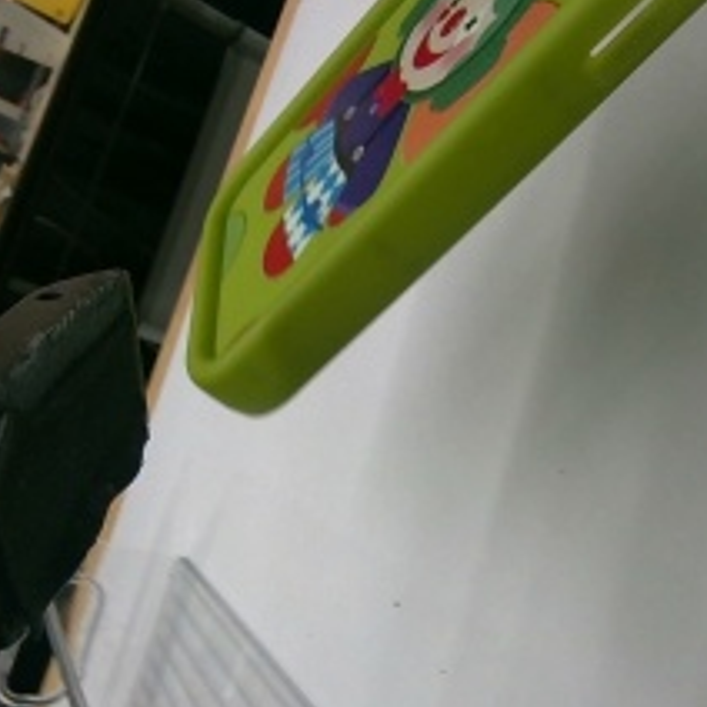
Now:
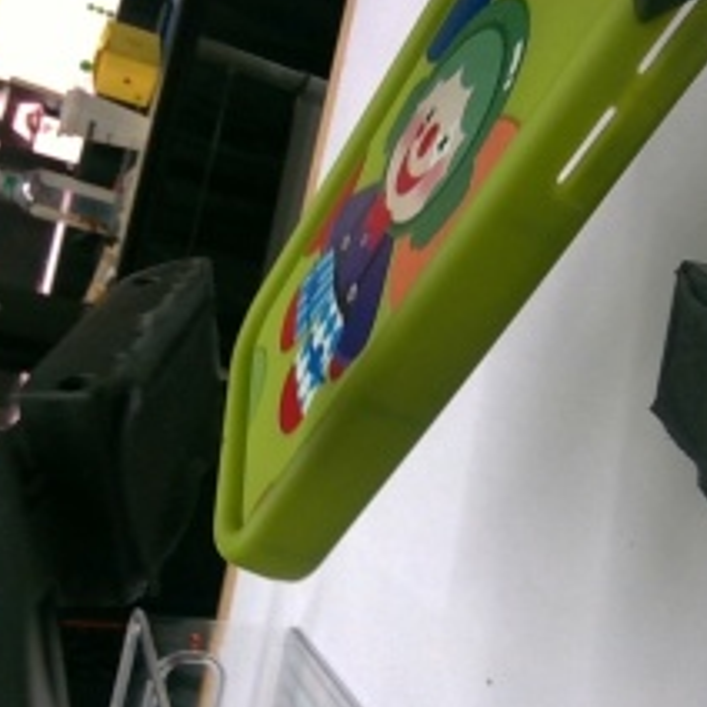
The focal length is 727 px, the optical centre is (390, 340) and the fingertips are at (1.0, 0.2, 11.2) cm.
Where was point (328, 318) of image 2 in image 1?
[327, 177]
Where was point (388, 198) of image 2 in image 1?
[403, 72]
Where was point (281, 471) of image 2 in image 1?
[265, 309]
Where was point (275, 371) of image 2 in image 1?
[257, 229]
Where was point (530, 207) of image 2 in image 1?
[561, 75]
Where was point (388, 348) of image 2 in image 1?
[402, 193]
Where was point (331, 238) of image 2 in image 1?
[331, 111]
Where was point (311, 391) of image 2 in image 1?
[305, 239]
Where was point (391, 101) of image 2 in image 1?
out of view
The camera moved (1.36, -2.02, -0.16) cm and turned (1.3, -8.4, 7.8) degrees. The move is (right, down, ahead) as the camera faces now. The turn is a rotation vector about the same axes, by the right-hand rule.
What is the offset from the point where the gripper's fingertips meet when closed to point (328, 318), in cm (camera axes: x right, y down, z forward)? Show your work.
Match in image 1: (327, 177)
Lens distortion: small
With the camera's turn undone = (327, 177) rotated by (-1.3, 8.4, -7.8) degrees = (413, 198)
Parallax in y = 198 − 318 = -120 px
Pixels from centre = 198 − 340 = -142 px
Depth = (focal length × move down − pixels from centre × move ahead) / parallax = (727 × (-2.02) − (-142) × (-0.16)) / (-120) = (-1468.54 − 22.72) / (-120) = -1491.26 / (-120) = 12.4 cm
Right of the camera = (x − centre x) × depth / focal length = (328 − 390) × 12.4 / 727 = -1.1 cm
Down from the camera = (y − centre y) × depth / focal length = (318 − 340) × 12.4 / 727 = -0.4 cm
Offset = (right, down, depth) − fingertips = (-1.1, -0.4, 12.4) − (1.0, 0.2, 11.2) = (-2.1, -0.6, 1.2) cm
Between the fingers? maybe
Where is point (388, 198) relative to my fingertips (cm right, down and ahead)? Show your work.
Match in image 1: (403, 72)
Lens distortion: small
With the camera's turn undone = (403, 72) rotated by (-1.3, 8.4, -7.8) degrees = (474, 82)
Parallax in y = 82 − 198 = -116 px
Pixels from centre = 82 − 340 = -258 px
Depth = (focal length × move down − pixels from centre × move ahead) / parallax = (727 × (-2.02) − (-258) × (-0.16)) / (-116) = (-1468.54 − 41.28) / (-116) = -1509.82 / (-116) = 13.0 cm
Right of the camera = (x − centre x) × depth / focal length = (388 − 390) × 13.0 / 727 = 0.0 cm
Down from the camera = (y − centre y) × depth / focal length = (198 − 340) × 13.0 / 727 = -2.5 cm
Offset = (right, down, depth) − fingertips = (0.0, -2.5, 13.0) − (1.0, 0.2, 11.2) = (-1.0, -2.7, 1.8) cm
Between the fingers? no
